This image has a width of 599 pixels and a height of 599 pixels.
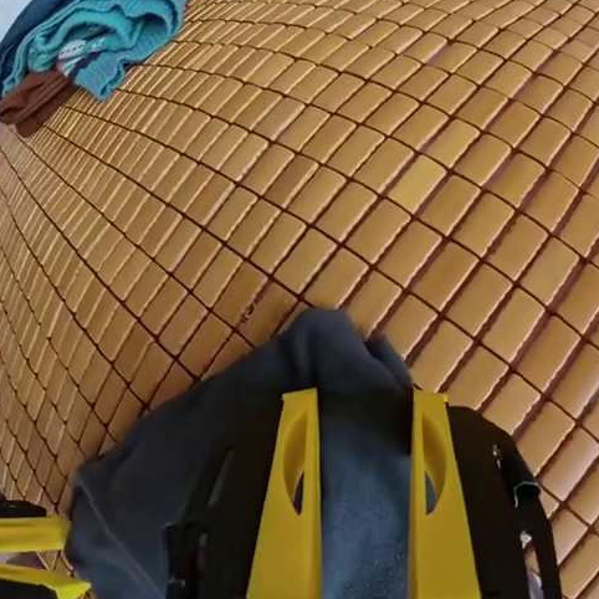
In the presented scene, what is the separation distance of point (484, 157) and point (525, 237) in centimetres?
5.6

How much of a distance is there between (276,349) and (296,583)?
0.126 metres

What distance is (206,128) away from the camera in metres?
0.262

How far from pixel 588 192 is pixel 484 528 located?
19.3 cm

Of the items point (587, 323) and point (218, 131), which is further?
point (218, 131)

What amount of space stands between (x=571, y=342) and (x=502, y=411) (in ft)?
0.164

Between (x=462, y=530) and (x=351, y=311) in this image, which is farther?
(x=351, y=311)

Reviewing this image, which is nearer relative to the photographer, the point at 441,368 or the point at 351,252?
the point at 441,368

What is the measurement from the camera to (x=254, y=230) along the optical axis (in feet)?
0.710

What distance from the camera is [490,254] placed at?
16.3 cm

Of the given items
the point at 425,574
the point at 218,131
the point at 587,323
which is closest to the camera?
the point at 425,574

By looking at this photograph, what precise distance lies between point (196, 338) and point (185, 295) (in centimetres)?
3.1

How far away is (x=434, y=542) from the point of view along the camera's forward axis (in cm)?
5.4

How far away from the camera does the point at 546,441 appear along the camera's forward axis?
0.127 meters

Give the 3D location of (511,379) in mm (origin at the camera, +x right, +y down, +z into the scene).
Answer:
(100, 34, 142)

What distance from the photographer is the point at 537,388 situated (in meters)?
0.137

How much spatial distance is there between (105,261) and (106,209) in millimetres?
52

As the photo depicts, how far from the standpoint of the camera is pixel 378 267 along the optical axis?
0.597 ft

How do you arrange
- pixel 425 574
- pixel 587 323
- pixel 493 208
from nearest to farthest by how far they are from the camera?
1. pixel 425 574
2. pixel 587 323
3. pixel 493 208

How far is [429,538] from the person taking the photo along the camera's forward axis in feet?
0.182

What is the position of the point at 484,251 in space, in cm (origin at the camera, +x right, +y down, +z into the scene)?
(9.2, -2.9, 16.5)

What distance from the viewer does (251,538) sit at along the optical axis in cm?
6.2

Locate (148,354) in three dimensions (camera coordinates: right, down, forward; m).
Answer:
(-0.100, 0.031, 0.220)
